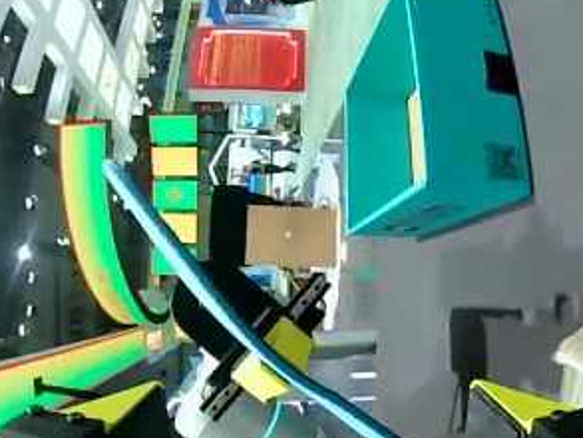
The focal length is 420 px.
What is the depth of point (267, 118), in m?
7.51
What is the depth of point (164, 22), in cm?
775.0
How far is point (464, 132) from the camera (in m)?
0.43
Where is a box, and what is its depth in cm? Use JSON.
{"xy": [289, 237], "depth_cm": 526.5}
